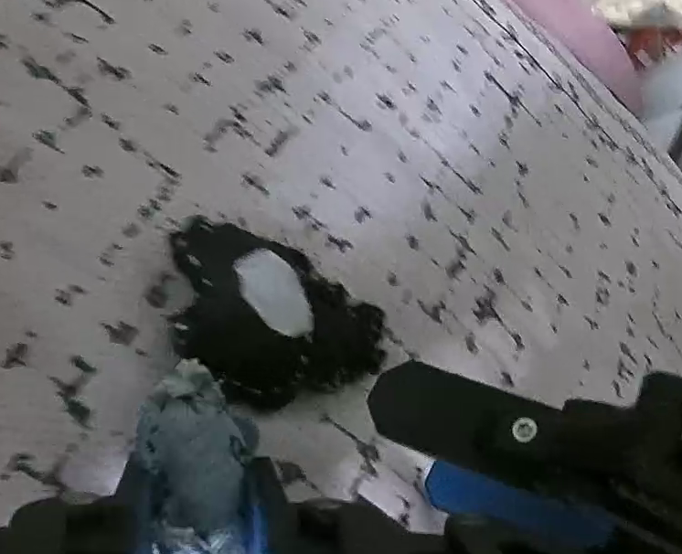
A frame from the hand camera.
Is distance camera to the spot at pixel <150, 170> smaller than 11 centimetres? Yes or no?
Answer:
no
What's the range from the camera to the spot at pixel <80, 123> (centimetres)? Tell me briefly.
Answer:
The spot at pixel <80, 123> has a depth from the camera of 20.7 centimetres.
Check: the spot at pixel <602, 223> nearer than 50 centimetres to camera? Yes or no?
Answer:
yes
